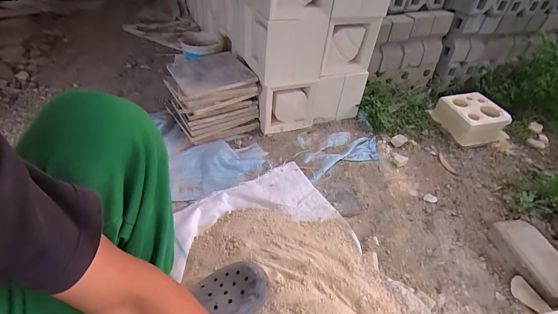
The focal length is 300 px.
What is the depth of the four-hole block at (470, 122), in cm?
128.8
